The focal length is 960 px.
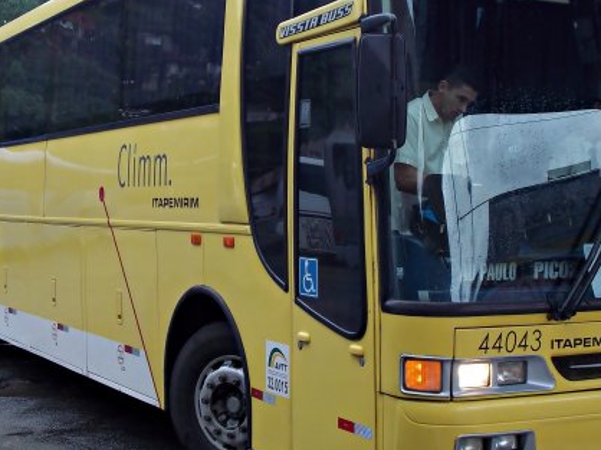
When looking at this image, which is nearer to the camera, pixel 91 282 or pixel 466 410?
pixel 466 410

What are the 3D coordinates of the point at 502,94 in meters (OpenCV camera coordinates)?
(0.93, -0.60, 4.37)

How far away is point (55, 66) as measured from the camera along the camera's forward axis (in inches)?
337

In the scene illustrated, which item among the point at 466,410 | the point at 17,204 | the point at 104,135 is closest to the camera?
the point at 466,410

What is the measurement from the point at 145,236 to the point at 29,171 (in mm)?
2812

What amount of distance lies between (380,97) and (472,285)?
91cm

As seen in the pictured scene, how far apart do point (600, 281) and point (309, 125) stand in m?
1.57

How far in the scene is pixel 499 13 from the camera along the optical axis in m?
4.41

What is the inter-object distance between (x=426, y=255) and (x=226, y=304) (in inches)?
67.7

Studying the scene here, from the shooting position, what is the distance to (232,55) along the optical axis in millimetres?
5525

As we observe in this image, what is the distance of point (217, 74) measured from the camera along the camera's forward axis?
572 cm

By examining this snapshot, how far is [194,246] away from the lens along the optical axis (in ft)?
19.4

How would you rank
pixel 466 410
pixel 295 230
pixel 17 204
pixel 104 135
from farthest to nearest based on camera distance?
pixel 17 204, pixel 104 135, pixel 295 230, pixel 466 410

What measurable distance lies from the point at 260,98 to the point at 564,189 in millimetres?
1762

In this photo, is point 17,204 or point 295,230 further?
point 17,204

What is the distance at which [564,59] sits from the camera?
4.49 m

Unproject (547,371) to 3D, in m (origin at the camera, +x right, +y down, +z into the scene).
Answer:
(1.08, 0.64, 4.21)

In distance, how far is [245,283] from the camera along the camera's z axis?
534 centimetres

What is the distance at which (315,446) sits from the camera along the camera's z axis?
4.71 metres

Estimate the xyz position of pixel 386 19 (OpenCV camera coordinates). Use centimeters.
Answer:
(37, -88, 408)

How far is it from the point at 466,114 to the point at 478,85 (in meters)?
0.16

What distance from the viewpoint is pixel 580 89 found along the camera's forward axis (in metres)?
4.49

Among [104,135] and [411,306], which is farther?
[104,135]
